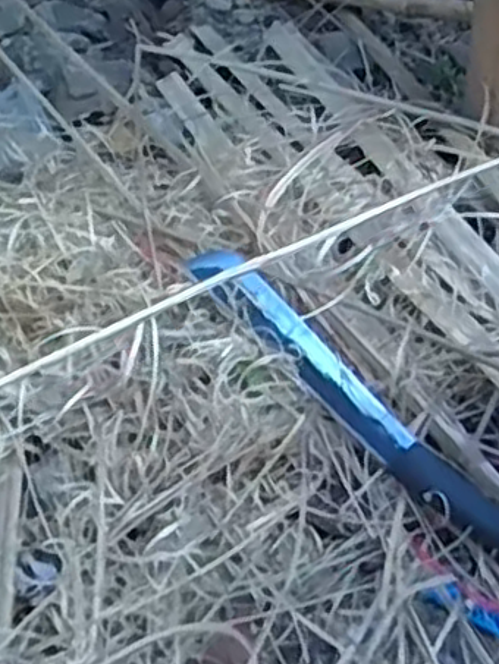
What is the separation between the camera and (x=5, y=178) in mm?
974

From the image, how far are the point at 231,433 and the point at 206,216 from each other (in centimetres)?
24.4

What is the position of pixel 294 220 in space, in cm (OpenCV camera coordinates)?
(4.6, -11.6, 89.7)

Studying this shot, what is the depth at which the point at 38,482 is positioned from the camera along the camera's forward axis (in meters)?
0.796

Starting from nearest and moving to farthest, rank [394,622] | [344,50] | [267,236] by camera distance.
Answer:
1. [394,622]
2. [267,236]
3. [344,50]

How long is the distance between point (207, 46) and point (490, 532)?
79.6cm

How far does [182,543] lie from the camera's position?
732mm

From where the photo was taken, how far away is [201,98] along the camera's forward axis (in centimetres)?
109.9

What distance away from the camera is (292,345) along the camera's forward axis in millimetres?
796

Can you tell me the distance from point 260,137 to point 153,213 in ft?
0.633

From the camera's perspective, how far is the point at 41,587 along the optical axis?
2.508ft

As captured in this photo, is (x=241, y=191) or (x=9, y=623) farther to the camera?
(x=241, y=191)

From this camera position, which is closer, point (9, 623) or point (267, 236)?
point (9, 623)

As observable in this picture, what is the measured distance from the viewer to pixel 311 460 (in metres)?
0.795

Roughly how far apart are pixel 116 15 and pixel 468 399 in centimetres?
81.5

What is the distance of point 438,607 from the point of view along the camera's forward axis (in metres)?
0.742

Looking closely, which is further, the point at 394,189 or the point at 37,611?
the point at 394,189

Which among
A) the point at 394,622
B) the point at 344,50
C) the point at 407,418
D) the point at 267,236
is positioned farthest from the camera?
the point at 344,50

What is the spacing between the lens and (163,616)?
0.709 metres

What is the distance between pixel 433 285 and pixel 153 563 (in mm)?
354

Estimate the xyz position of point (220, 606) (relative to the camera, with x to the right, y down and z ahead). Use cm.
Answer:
(-2.0, 20.8, 71.7)

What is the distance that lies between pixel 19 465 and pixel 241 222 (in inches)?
11.98

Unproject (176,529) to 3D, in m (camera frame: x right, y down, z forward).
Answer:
(-0.057, 0.155, 0.734)
